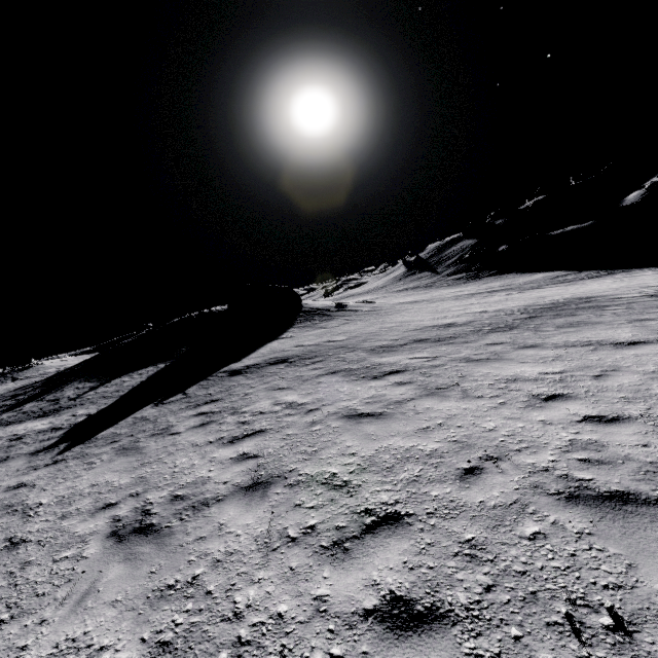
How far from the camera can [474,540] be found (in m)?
3.20

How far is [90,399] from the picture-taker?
15.8 meters

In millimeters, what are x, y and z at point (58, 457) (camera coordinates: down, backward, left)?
(3492, -8977, 7392)

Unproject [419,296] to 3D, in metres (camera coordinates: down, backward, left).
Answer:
(-3.82, -38.78, -10.73)

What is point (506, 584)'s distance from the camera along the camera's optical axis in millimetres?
2713

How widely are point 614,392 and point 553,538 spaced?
12.7 feet

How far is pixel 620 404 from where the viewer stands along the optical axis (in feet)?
16.9

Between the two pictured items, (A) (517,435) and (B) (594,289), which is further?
(B) (594,289)

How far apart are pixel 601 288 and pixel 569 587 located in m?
23.2

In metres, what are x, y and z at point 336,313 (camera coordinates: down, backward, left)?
(-1.34, -27.64, -0.65)

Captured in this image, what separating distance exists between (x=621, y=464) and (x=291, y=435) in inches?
198

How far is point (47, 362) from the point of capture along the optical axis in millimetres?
53156

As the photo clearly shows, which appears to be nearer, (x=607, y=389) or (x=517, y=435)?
(x=517, y=435)

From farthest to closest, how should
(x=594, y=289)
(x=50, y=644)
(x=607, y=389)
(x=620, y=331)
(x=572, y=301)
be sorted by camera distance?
1. (x=594, y=289)
2. (x=572, y=301)
3. (x=620, y=331)
4. (x=607, y=389)
5. (x=50, y=644)

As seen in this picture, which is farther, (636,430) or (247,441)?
(247,441)

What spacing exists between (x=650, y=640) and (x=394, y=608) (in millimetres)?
1689

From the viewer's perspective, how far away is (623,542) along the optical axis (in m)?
2.84

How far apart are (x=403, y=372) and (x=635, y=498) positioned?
5.94 m

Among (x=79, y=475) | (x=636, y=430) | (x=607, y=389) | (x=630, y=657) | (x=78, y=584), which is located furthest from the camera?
(x=79, y=475)

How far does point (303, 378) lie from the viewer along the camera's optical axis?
10.8 meters

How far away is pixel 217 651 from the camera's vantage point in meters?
2.72

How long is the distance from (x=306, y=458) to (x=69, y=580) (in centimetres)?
331

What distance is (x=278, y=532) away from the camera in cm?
396
